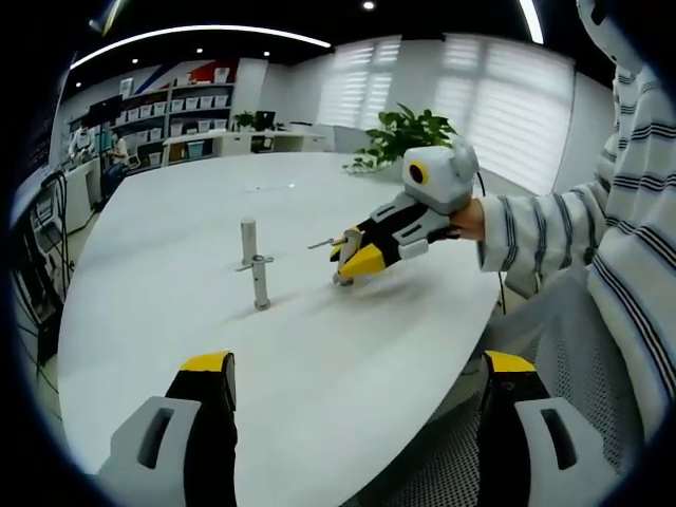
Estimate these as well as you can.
Query: Please compute the straight-line distance between the potted plant at (x=407, y=131) and the thin cotter pin at (x=322, y=243). Reply in plain English.
Result: Around 730 millimeters, point to point.
Query: how far is the spot at pixel (x=224, y=393) from the spot at pixel (x=307, y=397) in real life
Reply in plain English.
Result: About 112 millimeters apart.
Query: Length of the straight line joining the spot at pixel (x=229, y=93) and the spot at pixel (x=270, y=92)? Reply in plain English.
Result: Somewhere around 1076 millimeters.
Query: Which is more close to camera, the thin cotter pin at (x=322, y=243) or the spot at pixel (x=304, y=319)? Reply in plain English.
Result: The nearer one is the spot at pixel (x=304, y=319).
Query: Distance of the spot at pixel (x=357, y=405) from the lens? Reply in plain English.
Result: It's about 162 millimeters away.
Query: What distance separates the spot at pixel (x=270, y=92) from the camera? Reply in plain English.
Result: 3996 millimeters.
Query: Give the depth of the potted plant at (x=407, y=131) relative to the camera. Reply in plain English.
Result: Its depth is about 807 millimeters.
Query: In this image, is the spot at pixel (x=229, y=93) over 2000 millimeters away from the camera? Write 1 for yes and 0 for no.
Result: 1
